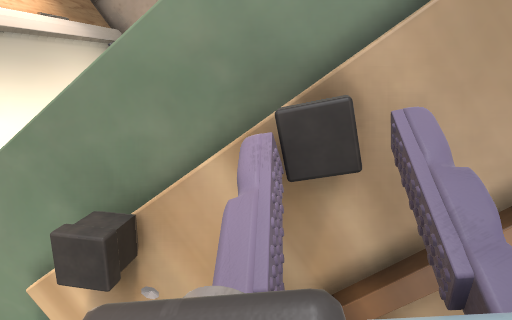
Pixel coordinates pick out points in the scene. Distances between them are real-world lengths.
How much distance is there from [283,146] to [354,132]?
0.023 metres

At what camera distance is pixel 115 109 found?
16.9 cm

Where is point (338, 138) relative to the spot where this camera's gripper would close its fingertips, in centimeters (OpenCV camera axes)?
(1.8, -0.3, -0.9)

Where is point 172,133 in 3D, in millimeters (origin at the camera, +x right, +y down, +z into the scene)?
(-40, -13, 167)

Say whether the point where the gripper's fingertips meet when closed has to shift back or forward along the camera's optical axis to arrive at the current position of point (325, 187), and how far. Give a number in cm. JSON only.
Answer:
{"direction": "forward", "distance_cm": 2.9}

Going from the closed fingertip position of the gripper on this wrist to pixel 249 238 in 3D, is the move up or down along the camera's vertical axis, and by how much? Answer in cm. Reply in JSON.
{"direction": "down", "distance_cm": 2.3}

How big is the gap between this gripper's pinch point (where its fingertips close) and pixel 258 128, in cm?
3.0

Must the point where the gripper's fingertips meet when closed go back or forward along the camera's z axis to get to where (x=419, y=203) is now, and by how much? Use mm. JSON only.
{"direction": "back", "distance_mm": 32}

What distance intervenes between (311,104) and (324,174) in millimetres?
23

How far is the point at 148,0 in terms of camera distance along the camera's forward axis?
1.000 metres

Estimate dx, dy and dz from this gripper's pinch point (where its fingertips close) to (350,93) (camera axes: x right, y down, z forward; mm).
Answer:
(29, -22, 18)

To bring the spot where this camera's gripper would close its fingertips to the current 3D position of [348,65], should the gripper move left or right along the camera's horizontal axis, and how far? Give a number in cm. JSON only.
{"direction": "right", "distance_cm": 2.8}

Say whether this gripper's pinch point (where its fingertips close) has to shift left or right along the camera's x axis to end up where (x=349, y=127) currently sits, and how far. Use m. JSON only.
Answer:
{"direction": "right", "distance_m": 0.021}

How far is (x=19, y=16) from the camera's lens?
68.1 centimetres

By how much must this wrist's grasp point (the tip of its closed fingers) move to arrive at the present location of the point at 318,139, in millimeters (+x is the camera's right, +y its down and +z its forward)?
(12, -3, -8)

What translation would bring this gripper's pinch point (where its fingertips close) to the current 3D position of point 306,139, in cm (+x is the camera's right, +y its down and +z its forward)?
(0.8, -0.3, -0.7)

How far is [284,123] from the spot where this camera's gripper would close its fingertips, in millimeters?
11

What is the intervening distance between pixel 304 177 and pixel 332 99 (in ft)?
0.088

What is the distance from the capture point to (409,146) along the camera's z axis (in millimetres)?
93

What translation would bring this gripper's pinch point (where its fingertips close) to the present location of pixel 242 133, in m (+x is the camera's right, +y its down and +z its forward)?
(-0.014, -0.008, 0.042)
